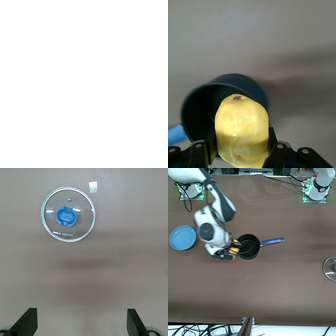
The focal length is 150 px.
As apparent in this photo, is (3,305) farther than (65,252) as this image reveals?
Yes

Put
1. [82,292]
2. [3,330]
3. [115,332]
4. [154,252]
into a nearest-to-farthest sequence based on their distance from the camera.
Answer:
[3,330] → [154,252] → [82,292] → [115,332]

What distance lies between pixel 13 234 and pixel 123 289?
0.43m

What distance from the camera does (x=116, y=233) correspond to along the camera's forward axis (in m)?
0.51

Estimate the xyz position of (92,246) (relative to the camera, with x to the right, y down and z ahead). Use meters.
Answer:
(0.030, -0.019, 0.523)

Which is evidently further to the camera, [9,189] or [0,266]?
[0,266]

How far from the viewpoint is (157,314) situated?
0.60 metres

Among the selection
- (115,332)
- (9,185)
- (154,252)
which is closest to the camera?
(9,185)

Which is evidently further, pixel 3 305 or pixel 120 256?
pixel 3 305

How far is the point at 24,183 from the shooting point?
46.9 cm

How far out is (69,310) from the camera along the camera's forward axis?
0.61 meters

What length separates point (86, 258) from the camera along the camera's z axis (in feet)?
1.76

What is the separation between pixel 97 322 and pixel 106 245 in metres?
0.33

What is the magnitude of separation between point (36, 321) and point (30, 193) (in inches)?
16.79

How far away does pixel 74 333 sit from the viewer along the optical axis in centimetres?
64.1

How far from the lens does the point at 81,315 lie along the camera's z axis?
612 millimetres

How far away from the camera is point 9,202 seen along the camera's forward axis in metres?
0.49

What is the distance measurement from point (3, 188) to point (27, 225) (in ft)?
0.41

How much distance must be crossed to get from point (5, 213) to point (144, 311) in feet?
2.04

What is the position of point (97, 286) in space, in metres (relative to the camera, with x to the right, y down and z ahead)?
(0.052, 0.130, 0.569)

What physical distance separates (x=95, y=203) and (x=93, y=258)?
0.605 ft

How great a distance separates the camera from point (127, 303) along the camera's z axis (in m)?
0.59

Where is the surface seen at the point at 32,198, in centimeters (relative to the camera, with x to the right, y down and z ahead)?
(-15.9, -16.6, 48.1)
